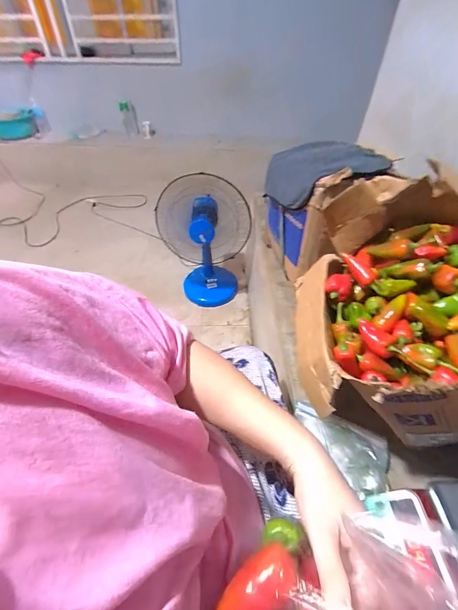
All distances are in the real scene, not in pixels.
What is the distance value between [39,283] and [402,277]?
0.571 m

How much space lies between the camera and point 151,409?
9.23 inches

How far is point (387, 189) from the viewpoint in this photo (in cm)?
54.4

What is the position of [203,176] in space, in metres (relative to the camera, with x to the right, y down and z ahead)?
(-0.104, -0.535, 1.180)

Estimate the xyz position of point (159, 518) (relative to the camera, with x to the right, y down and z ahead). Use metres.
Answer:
(-0.048, 0.149, 0.197)

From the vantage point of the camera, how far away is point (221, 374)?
353mm

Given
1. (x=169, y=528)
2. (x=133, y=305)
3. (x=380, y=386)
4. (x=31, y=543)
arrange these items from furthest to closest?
(x=380, y=386) > (x=133, y=305) > (x=169, y=528) > (x=31, y=543)

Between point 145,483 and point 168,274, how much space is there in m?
1.693

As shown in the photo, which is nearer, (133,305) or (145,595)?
(145,595)

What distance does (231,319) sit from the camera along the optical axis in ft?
4.749

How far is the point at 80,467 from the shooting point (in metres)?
0.178

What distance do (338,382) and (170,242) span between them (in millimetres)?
1107

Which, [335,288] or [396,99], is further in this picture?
[396,99]

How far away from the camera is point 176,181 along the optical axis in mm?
1221

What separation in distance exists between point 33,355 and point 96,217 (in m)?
2.527

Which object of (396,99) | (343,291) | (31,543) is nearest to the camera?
(31,543)

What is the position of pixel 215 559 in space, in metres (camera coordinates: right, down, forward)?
(-0.013, 0.245, 0.273)

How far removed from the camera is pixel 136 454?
0.205m

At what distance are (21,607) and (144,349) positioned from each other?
18.5cm

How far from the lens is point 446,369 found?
0.437 m

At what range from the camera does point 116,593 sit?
15.5 centimetres

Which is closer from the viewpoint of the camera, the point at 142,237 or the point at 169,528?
the point at 169,528

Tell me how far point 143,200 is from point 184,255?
145.3 cm
